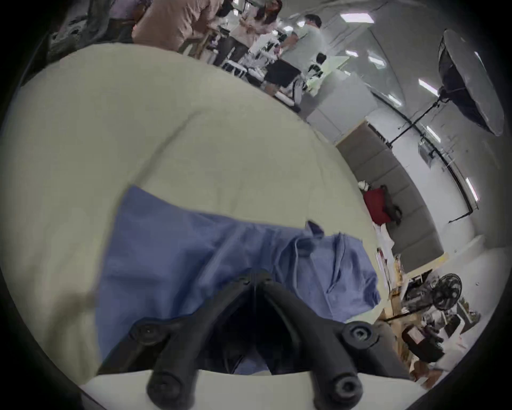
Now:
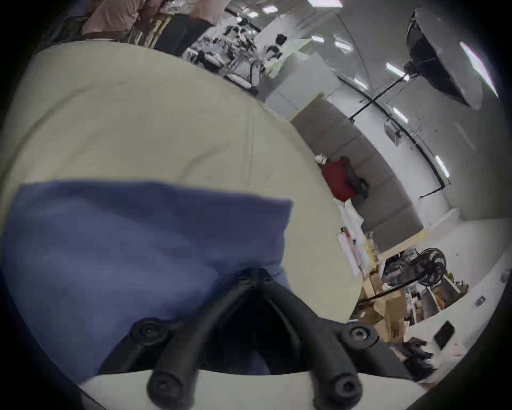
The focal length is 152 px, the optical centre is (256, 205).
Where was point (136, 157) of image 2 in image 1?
[291, 197]
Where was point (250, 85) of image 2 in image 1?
[293, 103]
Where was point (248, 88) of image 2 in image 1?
[292, 106]
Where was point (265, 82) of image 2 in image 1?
[306, 100]
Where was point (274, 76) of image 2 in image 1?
[315, 94]
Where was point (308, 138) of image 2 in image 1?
[352, 164]
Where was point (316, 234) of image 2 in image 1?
[365, 251]
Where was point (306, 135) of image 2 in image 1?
[350, 161]
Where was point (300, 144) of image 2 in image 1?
[348, 172]
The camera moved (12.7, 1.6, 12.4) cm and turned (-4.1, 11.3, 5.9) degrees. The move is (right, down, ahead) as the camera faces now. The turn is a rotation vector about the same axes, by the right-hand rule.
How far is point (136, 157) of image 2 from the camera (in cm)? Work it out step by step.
Same point in image 1: (291, 197)
Lens distortion: too large to triangulate
Depth by eye ≈ 11.8 cm
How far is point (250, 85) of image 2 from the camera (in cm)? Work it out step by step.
Same point in image 1: (293, 103)
Lens distortion: too large to triangulate
Depth by eye ≈ 217.7 cm
